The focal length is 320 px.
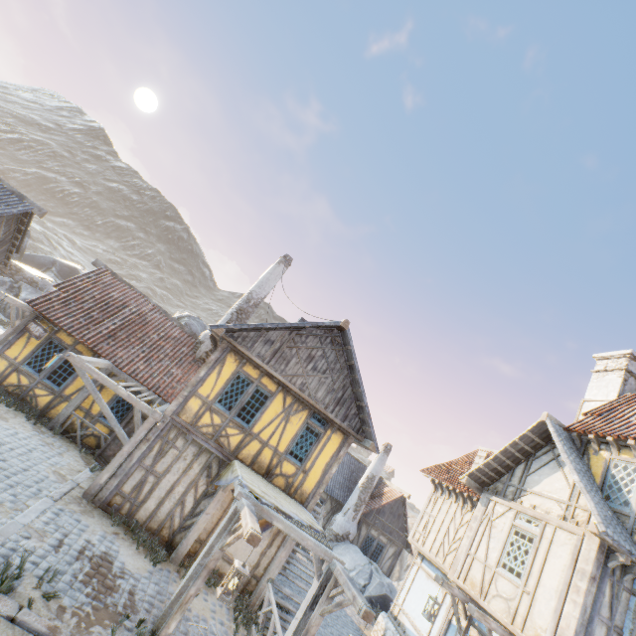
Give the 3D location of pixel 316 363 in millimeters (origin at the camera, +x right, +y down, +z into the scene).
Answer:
(-54, 1640, 11531)

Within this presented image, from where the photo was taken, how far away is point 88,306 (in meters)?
13.2

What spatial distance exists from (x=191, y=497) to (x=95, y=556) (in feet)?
9.07

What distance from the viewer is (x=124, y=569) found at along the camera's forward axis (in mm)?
7617

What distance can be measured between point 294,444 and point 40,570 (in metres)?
6.70

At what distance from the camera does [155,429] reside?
989 cm

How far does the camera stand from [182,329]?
50.4 feet

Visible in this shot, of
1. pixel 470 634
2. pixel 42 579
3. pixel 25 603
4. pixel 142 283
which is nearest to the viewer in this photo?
pixel 25 603

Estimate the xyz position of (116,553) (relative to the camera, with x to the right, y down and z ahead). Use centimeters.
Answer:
(-504, 588, 796)

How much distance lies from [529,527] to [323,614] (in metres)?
6.65

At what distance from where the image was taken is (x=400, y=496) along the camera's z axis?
73.2 ft

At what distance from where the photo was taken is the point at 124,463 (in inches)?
374

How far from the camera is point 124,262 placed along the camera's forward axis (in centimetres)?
7800

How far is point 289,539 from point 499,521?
269 inches

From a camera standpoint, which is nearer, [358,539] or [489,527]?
[489,527]

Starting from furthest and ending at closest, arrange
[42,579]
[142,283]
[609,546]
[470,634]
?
[142,283], [470,634], [609,546], [42,579]

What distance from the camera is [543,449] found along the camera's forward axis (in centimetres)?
1094

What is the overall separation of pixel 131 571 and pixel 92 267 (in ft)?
231

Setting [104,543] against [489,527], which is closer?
[104,543]

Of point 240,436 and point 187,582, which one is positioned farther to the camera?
point 240,436

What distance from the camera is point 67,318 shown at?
12250 mm

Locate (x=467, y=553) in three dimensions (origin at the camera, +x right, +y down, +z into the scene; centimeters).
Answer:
(497, 781, 1056)

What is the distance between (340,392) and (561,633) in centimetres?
788
